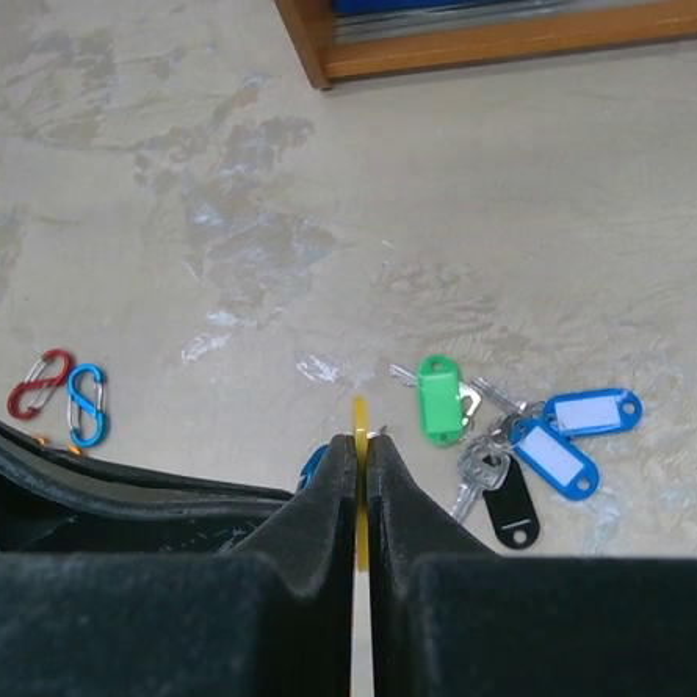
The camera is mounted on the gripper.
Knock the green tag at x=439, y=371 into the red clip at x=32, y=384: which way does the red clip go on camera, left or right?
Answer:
Left
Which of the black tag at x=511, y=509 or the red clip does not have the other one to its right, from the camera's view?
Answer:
The black tag
